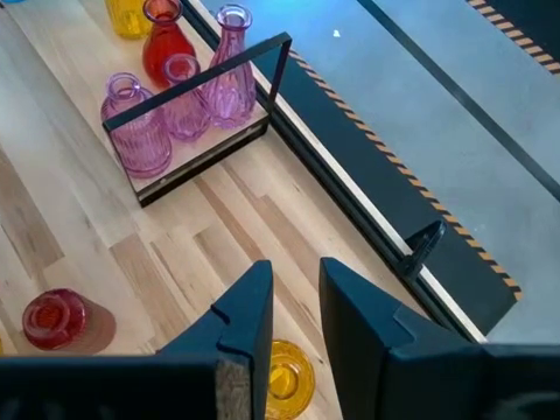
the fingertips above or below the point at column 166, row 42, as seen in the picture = below
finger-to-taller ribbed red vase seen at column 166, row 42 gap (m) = 0.413
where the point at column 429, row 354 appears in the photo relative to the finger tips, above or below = below
